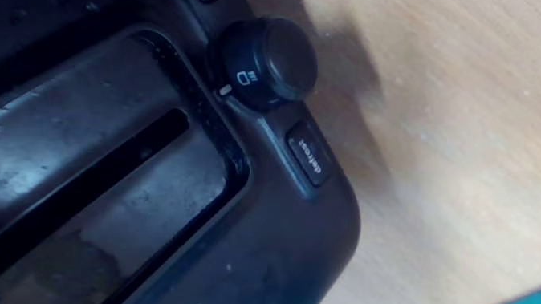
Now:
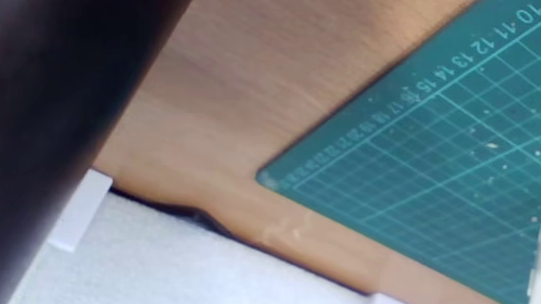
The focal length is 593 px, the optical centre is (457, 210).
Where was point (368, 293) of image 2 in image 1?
out of view
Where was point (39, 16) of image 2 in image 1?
[275, 292]
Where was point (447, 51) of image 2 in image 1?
out of view
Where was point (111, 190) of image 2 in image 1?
out of view
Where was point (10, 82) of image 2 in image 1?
out of view
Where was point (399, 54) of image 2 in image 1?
out of view
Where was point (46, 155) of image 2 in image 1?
out of view
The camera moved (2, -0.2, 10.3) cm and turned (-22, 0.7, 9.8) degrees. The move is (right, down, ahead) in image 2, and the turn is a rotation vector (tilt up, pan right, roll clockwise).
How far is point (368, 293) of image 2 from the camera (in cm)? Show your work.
In image 1: out of view, so can't triangulate
Depth by eye: about 61.6 cm
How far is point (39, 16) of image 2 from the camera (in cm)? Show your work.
In image 1: (275, 292)
Lens distortion: small
Corrected for the turn = (275, 292) rotated by (22, -0.7, -9.8) degrees = (262, 93)
Parallax in x = 262 - 39 = 223 px
Pixels from centre = 262 - 457 = -195 px
Depth = (focal length * move right - pixels from centre * move ahead) / parallax = (593 * 2 - (-195) * 10.3) / 223 = (1186 - (-2008.5)) / 223 = 3194.5 / 223 = 14.3 cm
